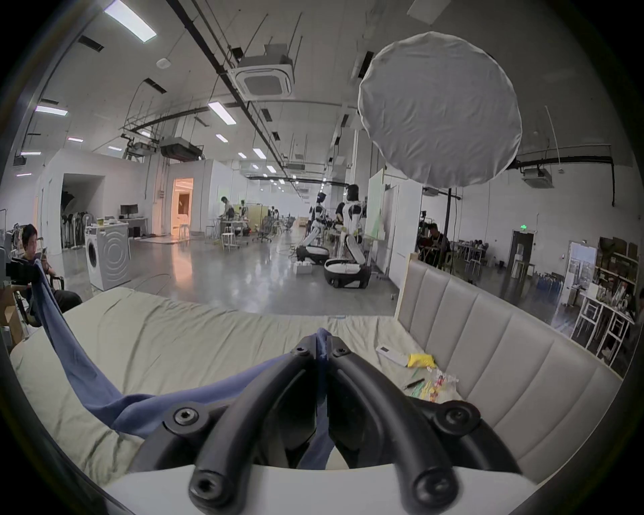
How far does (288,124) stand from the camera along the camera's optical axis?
5.844m

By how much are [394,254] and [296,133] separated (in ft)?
19.683

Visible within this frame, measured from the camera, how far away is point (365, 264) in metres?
2.996

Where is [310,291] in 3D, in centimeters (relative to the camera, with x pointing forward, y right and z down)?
(271.5, -17.3, 49.4)

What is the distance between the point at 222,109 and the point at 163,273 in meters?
3.765

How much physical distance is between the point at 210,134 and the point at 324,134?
439.9 cm

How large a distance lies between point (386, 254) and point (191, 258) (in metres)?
4.267

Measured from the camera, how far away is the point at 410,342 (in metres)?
0.776

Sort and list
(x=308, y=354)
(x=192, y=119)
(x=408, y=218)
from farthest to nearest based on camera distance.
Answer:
(x=192, y=119) > (x=408, y=218) > (x=308, y=354)

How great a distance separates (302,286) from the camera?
287.4 centimetres

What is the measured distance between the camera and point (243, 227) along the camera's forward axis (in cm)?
590.4

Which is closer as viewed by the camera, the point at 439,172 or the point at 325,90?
the point at 439,172

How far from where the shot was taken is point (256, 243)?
5990 millimetres

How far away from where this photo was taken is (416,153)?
32.98 inches

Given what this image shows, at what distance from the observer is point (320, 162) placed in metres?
7.081

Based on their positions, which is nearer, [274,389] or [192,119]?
[274,389]

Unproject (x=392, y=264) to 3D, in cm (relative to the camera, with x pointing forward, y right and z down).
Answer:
(332.2, 127.9, 12.3)

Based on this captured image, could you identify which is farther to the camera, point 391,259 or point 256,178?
point 256,178

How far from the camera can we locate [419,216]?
7.677 ft

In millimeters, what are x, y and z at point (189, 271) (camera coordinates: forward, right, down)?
(2928, -2427, 258)

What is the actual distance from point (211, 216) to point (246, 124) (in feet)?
11.485

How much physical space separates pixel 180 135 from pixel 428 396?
8.565m

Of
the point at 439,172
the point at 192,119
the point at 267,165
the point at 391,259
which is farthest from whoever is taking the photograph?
the point at 267,165
